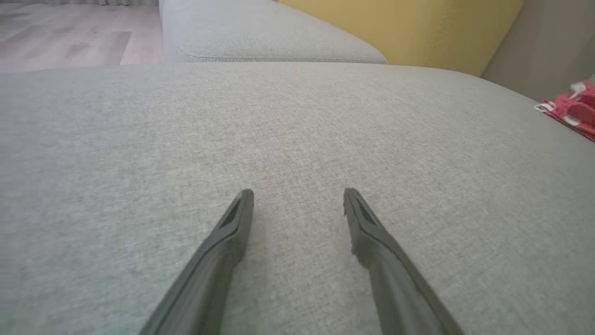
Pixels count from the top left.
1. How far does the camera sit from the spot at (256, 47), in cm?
46.7
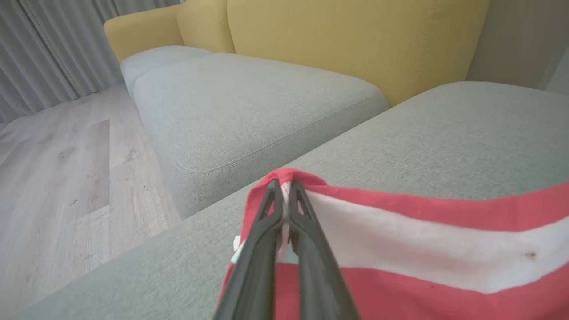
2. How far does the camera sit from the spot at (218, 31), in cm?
133.4
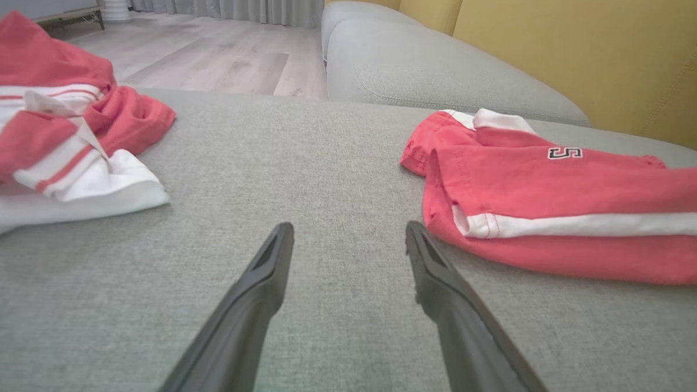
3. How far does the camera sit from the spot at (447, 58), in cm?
72.6
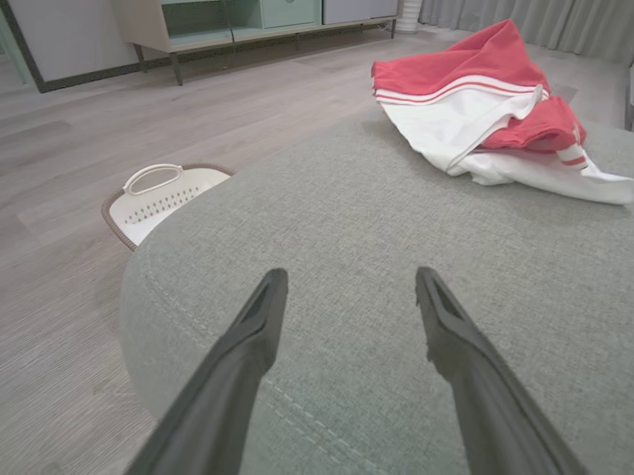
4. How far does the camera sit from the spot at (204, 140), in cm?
117.1
